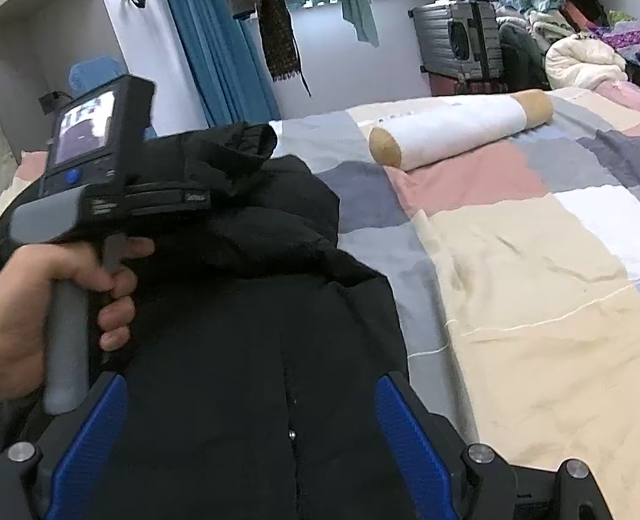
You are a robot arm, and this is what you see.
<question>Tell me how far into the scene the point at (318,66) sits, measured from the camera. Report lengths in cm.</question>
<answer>210.5 cm</answer>
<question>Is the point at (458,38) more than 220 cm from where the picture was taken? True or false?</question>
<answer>false</answer>
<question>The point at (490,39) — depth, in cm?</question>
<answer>147.4 cm</answer>
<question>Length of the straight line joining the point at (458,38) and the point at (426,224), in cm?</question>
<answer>162.2 cm</answer>
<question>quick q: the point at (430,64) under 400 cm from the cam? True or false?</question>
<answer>true</answer>
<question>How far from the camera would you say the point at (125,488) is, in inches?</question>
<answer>6.3 in</answer>
